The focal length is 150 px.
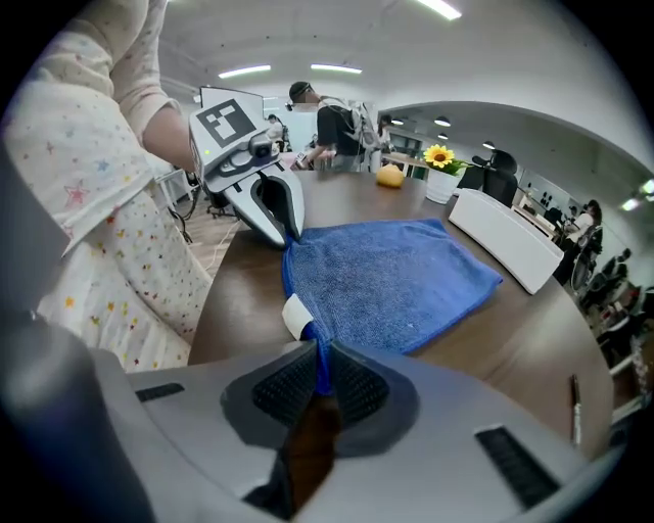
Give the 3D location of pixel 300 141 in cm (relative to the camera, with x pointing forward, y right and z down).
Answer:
(387.5, -77.1, -374.7)

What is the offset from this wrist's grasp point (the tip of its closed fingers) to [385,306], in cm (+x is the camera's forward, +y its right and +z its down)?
(2.8, 6.1, -1.5)

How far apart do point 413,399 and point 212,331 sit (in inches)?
5.84

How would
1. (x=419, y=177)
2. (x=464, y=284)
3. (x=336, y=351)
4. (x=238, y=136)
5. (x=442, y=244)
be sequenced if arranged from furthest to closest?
(x=419, y=177) > (x=442, y=244) > (x=464, y=284) > (x=238, y=136) > (x=336, y=351)

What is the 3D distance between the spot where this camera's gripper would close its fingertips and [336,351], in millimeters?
22

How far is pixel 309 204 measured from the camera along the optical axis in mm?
313

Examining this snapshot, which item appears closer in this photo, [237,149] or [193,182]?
[237,149]

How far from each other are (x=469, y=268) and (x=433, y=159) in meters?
0.387

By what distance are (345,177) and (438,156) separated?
1.094ft

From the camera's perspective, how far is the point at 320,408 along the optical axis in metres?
0.090

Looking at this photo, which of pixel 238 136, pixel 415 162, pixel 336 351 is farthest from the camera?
pixel 415 162

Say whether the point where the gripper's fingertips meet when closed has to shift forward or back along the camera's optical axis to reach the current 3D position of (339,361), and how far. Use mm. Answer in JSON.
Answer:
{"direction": "back", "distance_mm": 21}

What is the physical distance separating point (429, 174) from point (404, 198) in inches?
5.72

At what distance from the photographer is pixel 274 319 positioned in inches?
4.94

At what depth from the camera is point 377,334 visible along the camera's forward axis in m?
0.115

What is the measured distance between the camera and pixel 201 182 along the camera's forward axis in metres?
0.153

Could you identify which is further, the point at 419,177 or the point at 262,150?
the point at 419,177

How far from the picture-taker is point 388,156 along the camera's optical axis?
2.486 m

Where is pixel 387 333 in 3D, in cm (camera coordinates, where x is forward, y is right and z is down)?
(11.5, 5.0, 5.5)

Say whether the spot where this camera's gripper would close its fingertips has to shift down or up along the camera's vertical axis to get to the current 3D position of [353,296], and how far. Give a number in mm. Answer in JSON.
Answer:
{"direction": "up", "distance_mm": 24}

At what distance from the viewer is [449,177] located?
1.149ft

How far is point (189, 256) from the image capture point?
0.638ft

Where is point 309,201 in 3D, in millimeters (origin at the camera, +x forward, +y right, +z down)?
(327, -39, -143)

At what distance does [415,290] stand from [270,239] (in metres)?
0.173

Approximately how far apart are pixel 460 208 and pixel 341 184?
0.341 metres

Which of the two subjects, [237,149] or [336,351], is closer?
[336,351]

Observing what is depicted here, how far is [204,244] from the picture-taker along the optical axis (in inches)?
61.70
